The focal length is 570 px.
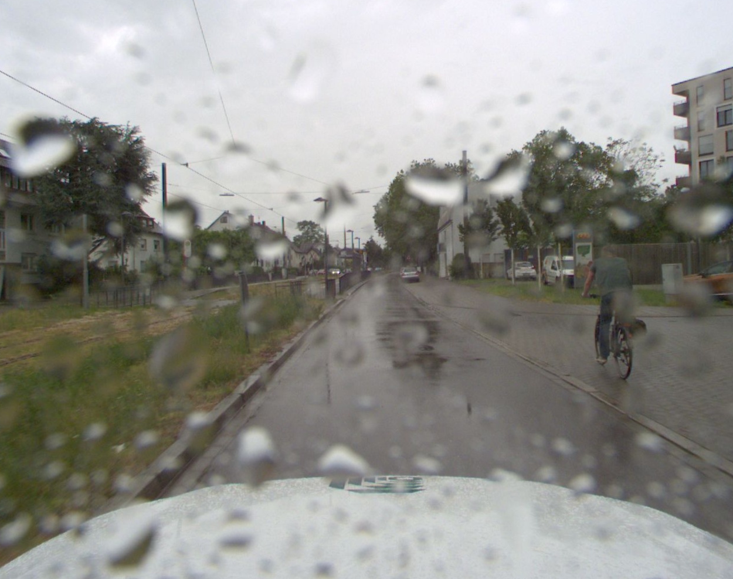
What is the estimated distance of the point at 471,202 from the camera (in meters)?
53.2

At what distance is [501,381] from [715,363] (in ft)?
10.2

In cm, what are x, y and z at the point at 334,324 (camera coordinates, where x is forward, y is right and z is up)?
(1476, -81, -89)

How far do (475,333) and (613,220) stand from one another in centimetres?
4177

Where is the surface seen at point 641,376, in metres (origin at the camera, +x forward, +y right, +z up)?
(7.08, 3.40, -1.05)

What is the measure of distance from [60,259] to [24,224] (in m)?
4.55

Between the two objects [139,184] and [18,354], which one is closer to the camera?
[18,354]

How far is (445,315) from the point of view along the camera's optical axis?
17771mm

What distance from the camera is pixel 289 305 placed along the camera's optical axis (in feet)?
51.5

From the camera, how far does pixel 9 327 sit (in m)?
16.5

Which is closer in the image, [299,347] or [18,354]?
[299,347]

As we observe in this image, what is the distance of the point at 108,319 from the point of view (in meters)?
19.4

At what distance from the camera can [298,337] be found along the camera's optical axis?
11440 millimetres

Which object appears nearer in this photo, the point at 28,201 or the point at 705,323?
the point at 705,323

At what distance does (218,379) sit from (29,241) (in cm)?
3975

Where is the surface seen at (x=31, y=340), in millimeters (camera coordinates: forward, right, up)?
(13774, -8044, -1196)

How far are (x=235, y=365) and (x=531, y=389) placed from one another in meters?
3.78

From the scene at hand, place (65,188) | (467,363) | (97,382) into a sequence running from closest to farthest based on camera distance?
(97,382) < (467,363) < (65,188)

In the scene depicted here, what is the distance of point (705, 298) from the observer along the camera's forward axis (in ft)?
59.5

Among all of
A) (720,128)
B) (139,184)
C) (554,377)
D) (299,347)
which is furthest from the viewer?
(720,128)

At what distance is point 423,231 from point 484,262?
24496 mm

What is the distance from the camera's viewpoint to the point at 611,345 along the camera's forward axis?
7338mm

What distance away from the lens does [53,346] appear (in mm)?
12804
